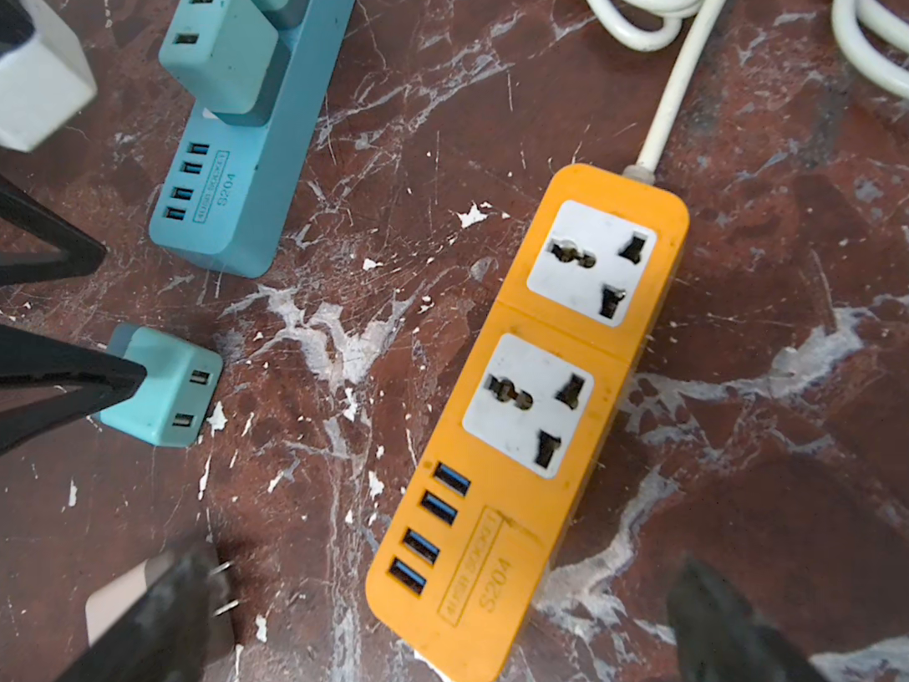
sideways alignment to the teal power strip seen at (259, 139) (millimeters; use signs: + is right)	-82
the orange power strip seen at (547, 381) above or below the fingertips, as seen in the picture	above
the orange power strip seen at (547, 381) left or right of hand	right
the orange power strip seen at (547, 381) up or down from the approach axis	down
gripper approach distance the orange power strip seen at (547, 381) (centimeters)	9
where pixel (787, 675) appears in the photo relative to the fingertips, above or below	below
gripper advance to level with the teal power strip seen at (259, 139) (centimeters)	19
